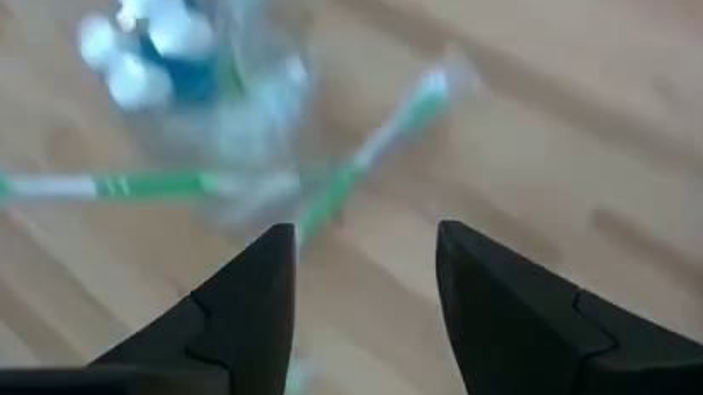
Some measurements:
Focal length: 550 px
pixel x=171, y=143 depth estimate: 36 centimetres.
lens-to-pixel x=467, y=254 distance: 10 centimetres.
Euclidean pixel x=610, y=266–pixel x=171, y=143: 26 centimetres.
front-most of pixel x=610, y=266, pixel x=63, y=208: Pixel x=610, y=266.
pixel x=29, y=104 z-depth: 40 centimetres.
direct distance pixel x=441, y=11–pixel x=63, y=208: 29 centimetres.
